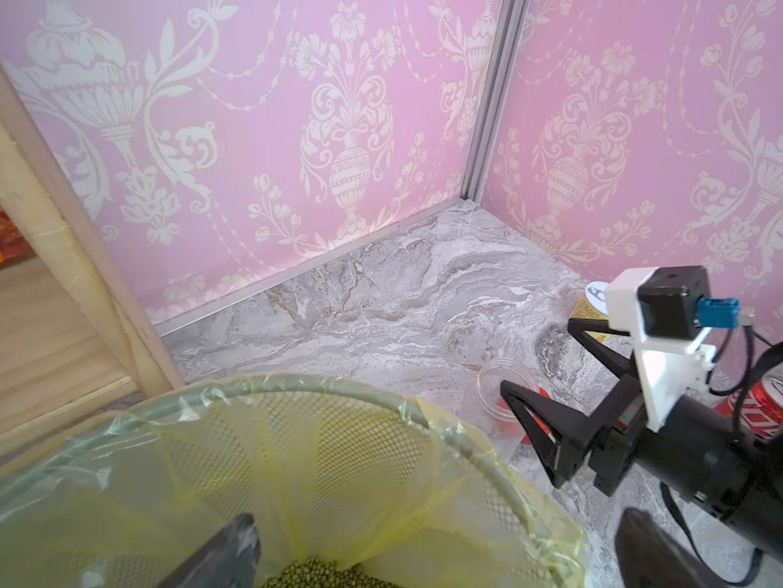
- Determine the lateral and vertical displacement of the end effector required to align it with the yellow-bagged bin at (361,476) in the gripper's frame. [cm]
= left 4.3, down 7.8
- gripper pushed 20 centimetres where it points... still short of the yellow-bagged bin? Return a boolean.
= False
